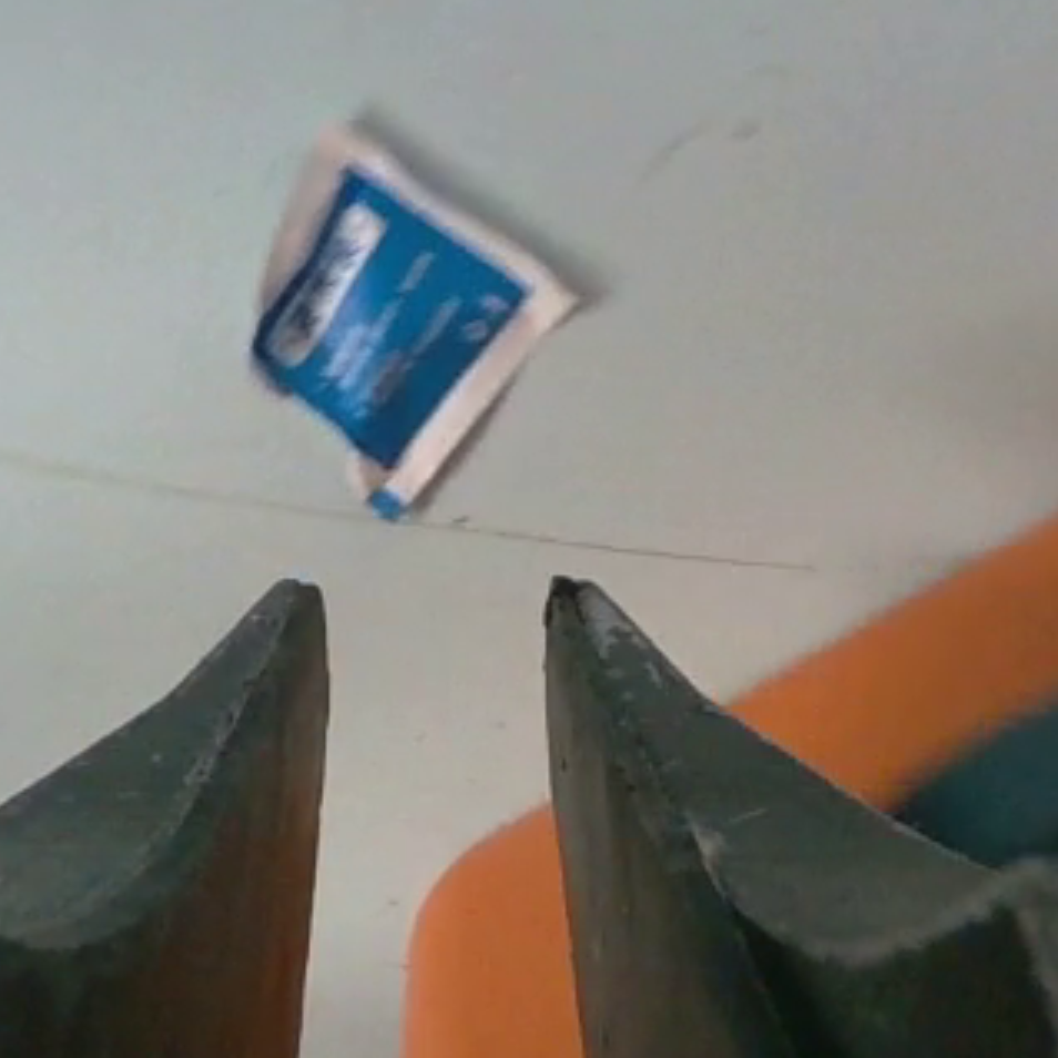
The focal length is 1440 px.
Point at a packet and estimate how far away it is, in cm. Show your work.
Location: (410, 304)
Edge pixels: (276, 240), (488, 412)
Size in pixels = sqrt((488 - 276)^2 + (412 - 240)^2) = 273 px
Actual size: about 4.4 cm
Distance from the camera = focal length * actual size / size in pixels = 1440 * 4.4 / 273 = 23.2 cm
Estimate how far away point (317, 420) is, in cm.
23.5
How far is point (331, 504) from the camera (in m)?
0.239
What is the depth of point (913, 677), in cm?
21.6
